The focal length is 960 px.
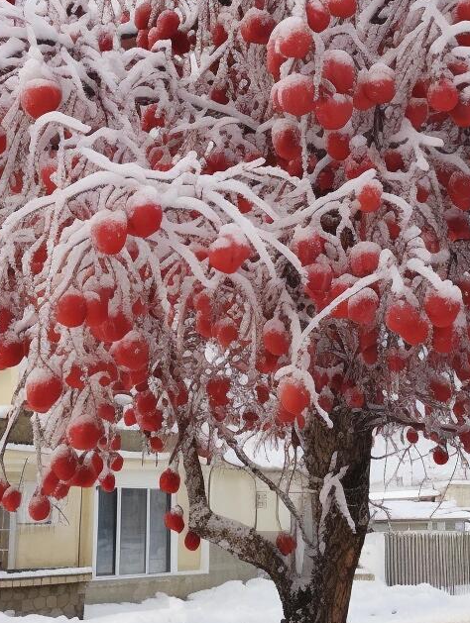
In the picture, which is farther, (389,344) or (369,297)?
(389,344)

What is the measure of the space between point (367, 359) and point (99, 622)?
12547mm

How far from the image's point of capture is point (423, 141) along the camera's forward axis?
3808 millimetres

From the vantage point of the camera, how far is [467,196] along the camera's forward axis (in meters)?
4.10

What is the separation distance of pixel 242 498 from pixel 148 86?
61.2 ft

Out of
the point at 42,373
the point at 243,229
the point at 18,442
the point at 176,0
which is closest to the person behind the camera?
the point at 243,229

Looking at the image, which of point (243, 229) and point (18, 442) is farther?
point (18, 442)

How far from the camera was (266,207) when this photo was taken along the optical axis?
3.20 m

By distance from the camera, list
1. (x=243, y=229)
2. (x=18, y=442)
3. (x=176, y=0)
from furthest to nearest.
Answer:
(x=18, y=442) → (x=176, y=0) → (x=243, y=229)

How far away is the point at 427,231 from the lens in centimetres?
419

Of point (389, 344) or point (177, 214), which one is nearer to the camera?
point (177, 214)

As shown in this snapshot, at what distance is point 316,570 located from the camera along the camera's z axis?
6.59 meters

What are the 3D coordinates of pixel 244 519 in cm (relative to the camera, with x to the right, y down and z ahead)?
(22, 473, 2234)

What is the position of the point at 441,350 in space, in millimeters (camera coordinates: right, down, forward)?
(716, 133, 3328)

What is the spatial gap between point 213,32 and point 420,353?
8.65ft

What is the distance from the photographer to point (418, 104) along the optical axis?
3.91 m

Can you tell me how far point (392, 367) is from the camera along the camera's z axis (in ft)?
15.8

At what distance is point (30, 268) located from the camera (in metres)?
3.85

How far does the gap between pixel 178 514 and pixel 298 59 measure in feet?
14.4

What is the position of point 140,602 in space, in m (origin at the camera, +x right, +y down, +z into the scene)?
(-1.81, 5.59, 19.05)

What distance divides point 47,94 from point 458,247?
2.61 m

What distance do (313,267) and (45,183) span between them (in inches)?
44.5

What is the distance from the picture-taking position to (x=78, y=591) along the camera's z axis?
17.5 m
